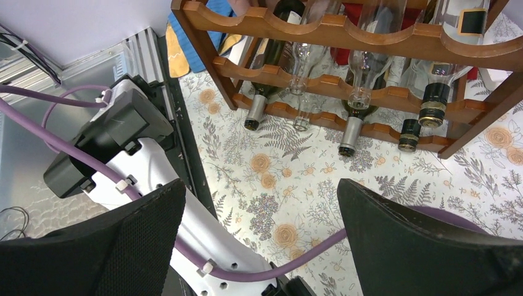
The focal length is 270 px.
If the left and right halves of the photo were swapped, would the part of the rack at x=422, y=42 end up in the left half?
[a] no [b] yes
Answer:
[b] yes
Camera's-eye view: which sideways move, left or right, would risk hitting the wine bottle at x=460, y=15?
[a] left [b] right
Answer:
[b] right
